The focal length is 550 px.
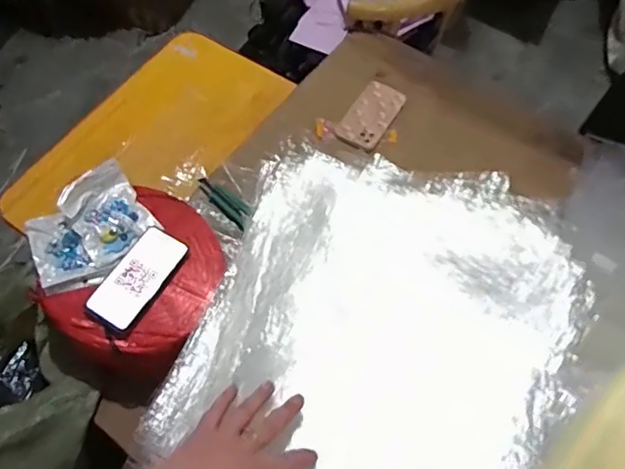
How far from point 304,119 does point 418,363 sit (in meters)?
0.705

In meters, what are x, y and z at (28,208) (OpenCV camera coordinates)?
(-0.545, -0.051, 0.983)

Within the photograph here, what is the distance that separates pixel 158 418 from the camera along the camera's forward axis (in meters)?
0.505

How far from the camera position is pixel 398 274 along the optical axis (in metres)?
0.634

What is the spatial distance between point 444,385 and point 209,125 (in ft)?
2.458

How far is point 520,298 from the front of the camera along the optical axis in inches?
24.15

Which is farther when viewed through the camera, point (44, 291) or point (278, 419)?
point (44, 291)

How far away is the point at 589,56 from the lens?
2.568 meters

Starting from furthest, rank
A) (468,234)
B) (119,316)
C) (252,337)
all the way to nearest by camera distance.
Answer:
(119,316), (468,234), (252,337)

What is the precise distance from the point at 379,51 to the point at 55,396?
93.4 cm

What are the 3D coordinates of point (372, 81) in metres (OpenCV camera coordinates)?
(0.118, -0.319, 1.212)

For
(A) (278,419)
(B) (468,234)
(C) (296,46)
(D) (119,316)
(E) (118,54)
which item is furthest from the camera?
(E) (118,54)

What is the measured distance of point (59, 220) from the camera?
2.569 ft

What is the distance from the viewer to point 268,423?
50.6 cm

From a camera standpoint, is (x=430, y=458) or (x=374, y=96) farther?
(x=374, y=96)

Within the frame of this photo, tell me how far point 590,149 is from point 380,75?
0.414 metres

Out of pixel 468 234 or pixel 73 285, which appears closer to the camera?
pixel 468 234

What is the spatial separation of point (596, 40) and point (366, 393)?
254.1 cm

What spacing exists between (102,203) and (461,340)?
540 millimetres

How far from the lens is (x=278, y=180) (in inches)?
26.31

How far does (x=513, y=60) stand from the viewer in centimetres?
259.0

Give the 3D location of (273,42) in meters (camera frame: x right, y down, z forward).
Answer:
(-0.118, -0.551, 1.615)

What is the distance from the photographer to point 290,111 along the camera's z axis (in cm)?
117.5
